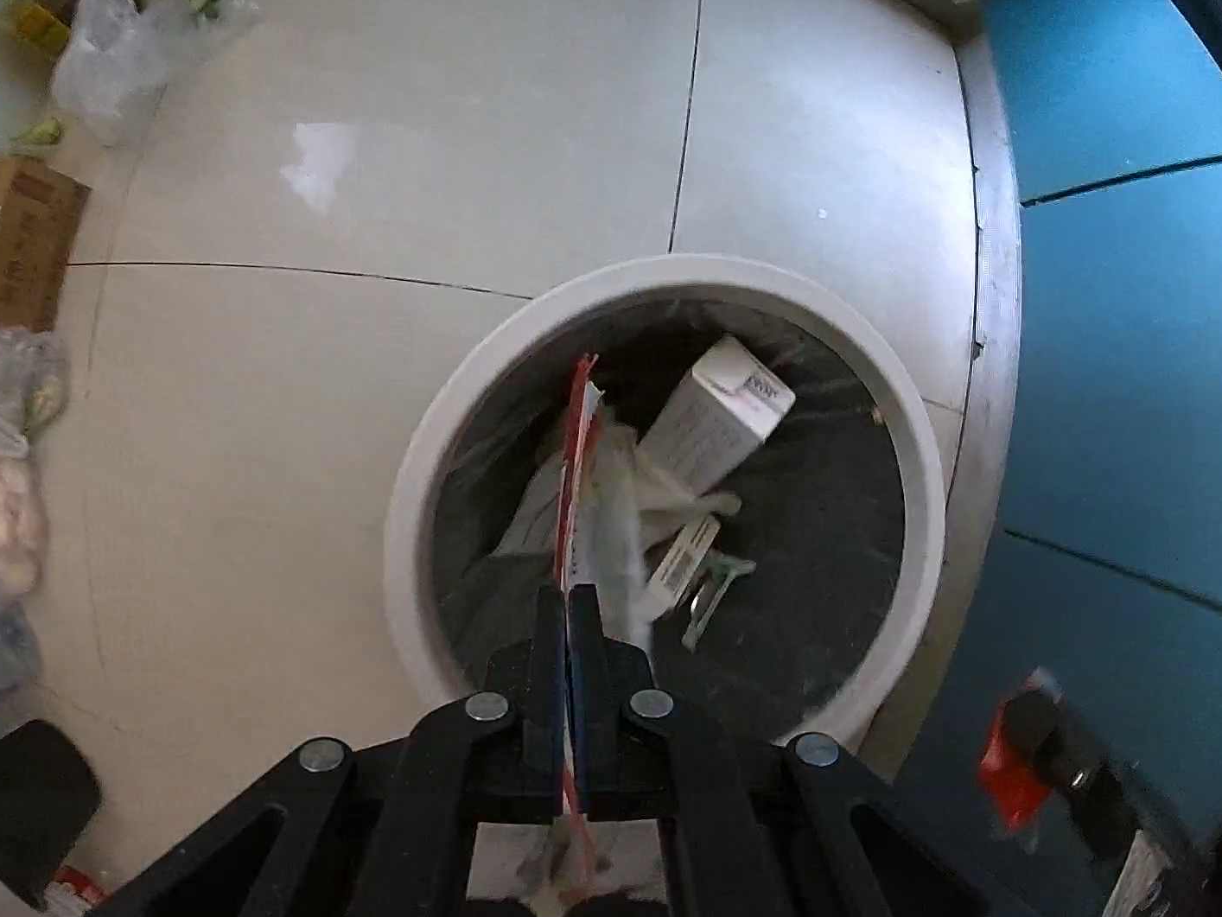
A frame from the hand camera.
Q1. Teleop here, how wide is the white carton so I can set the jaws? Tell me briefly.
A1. The white carton: about 0.049 meters.

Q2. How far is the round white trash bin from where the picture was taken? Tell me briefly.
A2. 0.201 meters, roughly.

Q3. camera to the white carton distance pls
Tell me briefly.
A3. Around 0.245 meters.

